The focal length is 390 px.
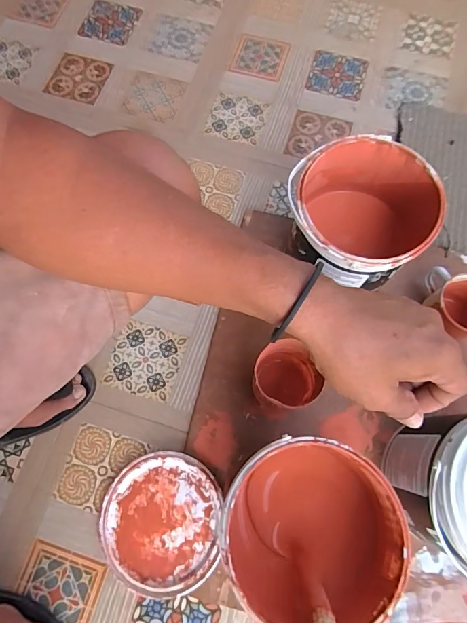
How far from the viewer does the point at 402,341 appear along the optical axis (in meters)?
0.26

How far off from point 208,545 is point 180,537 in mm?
40

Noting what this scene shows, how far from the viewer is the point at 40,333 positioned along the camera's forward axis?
0.32 meters

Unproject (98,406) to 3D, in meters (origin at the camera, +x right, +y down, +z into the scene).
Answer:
(-0.208, 0.146, 0.609)

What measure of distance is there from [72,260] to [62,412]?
407mm

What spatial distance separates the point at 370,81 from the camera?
2.609ft

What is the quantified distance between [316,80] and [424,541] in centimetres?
83.4

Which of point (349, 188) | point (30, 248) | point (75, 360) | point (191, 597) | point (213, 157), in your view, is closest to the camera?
point (30, 248)

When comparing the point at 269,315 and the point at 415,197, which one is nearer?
the point at 269,315

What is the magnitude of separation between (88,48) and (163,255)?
0.81 m

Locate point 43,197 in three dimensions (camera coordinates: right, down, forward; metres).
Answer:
(-0.119, -0.071, 0.247)

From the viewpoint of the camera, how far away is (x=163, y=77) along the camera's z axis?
2.615ft

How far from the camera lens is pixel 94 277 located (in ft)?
0.91

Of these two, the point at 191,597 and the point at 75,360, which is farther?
the point at 191,597

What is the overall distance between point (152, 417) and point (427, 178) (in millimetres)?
516

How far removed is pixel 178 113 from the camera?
0.78 m

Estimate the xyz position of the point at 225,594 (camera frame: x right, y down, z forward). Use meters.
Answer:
(-0.011, 0.378, 0.528)

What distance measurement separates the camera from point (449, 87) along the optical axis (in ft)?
2.58

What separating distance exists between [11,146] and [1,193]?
0.03 m

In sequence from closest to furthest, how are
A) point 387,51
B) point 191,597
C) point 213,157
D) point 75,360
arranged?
point 75,360 → point 191,597 → point 213,157 → point 387,51

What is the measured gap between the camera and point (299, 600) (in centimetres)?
43.5

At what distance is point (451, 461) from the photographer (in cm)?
40.4

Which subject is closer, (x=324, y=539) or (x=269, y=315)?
(x=269, y=315)
